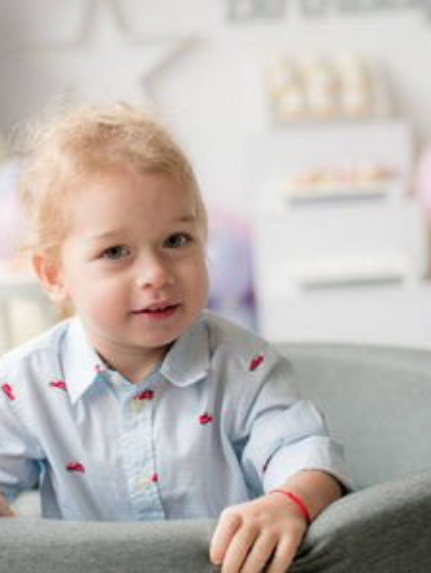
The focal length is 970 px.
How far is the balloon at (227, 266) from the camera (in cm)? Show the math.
Opposite edges: (228, 227), (232, 302)
True span ≈ 28.8 cm
Span in pixels = √((232 - 228)² + (302 - 227)²) = 75 px
Distance from the camera = focal length × true span / span in pixels = 970 × 28.8 / 75 = 372.5 cm
